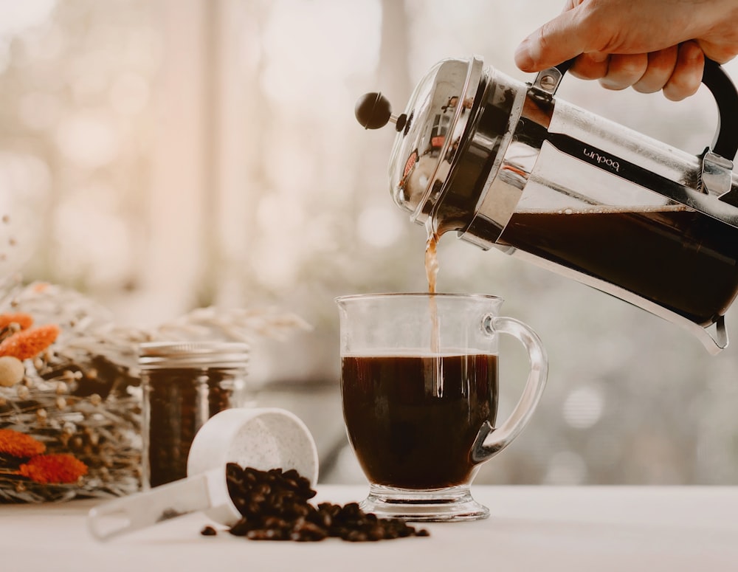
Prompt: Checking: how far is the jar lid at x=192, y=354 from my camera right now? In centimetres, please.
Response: Looks like 71.0 cm.

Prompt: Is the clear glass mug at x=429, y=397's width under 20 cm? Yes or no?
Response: Yes.

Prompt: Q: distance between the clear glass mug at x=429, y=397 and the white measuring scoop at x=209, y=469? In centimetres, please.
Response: Approximately 12.7 cm.

